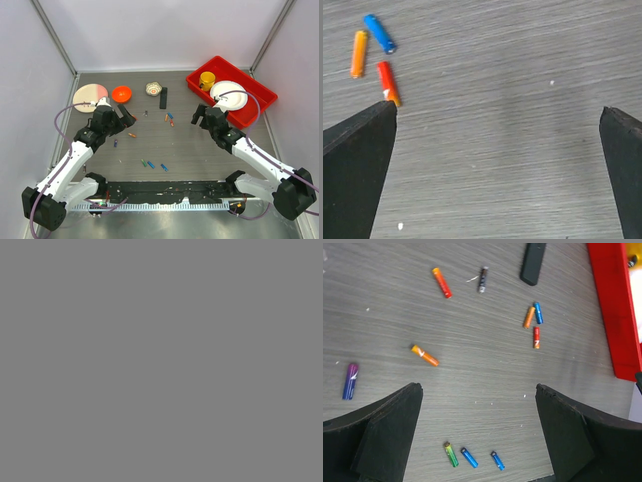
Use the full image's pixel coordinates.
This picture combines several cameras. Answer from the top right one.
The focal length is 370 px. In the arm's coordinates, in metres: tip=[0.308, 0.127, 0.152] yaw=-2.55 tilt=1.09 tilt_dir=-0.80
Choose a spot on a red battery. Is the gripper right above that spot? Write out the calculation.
Red battery: at (388, 82)
Going straight down, the gripper lands at: (556, 125)
Offset right in the picture ≈ -0.143 m
Offset up in the picture ≈ 0.036 m
Picture right, in the arm's axes = (cos(yaw), sin(yaw)) = (cos(-2.55), sin(-2.55)) = (-0.830, -0.558)
Picture up, in the arm's axes = (-sin(yaw), cos(yaw)) = (0.558, -0.830)
Move = offset right × picture right + offset up × picture up = -0.143 × (-0.830, -0.558) + 0.036 × (0.558, -0.830) = (0.139, 0.050) m
Goal = tip + move = (0.308, 0.127) + (0.139, 0.050) = (0.447, 0.177) m
Length of the move = √(0.139² + 0.050²) = 0.148 m
Lined up (within 0.02 m)? 0.148 ≥ 0.02, so no
